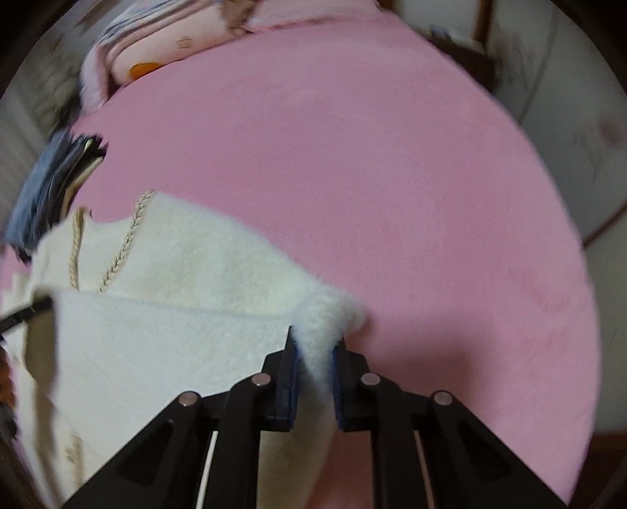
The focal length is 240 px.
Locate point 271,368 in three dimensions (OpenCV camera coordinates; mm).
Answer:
(-17, 40, 89)

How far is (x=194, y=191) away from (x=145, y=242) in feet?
0.235

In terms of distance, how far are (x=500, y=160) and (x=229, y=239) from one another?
30.2cm

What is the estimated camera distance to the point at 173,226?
0.183 metres

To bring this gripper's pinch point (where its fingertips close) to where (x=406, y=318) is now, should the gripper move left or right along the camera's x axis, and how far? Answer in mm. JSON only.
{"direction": "right", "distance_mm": 58}

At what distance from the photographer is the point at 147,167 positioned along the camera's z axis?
0.831 feet

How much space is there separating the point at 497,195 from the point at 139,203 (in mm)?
387

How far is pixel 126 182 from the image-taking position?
25.0cm

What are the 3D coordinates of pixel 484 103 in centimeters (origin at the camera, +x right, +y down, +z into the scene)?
(28.6, -27.7, 24.8)

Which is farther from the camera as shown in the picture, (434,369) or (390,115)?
(390,115)

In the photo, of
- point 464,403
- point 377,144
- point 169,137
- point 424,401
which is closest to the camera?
point 424,401

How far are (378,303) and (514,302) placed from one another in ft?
0.375

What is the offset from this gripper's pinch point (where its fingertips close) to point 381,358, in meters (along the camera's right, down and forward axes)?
(0.039, 0.018, 0.005)

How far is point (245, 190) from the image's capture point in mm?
204

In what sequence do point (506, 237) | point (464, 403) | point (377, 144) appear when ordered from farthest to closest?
point (377, 144), point (506, 237), point (464, 403)

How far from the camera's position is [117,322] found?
6.11 inches

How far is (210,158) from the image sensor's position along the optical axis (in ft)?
0.764

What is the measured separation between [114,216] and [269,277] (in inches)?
9.82

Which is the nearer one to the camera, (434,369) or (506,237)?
(434,369)

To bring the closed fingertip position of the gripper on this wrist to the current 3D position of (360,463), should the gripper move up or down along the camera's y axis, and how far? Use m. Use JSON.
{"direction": "down", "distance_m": 0.079}

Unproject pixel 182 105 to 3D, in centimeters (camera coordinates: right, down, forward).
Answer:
(-25.8, -31.9, 32.9)

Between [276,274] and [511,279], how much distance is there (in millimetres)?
183

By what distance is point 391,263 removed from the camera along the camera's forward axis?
16.1 centimetres

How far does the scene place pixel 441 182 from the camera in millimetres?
186

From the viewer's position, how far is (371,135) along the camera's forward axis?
21.8cm

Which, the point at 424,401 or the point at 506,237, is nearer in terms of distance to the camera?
the point at 424,401

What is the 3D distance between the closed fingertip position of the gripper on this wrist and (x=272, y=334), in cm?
2.9
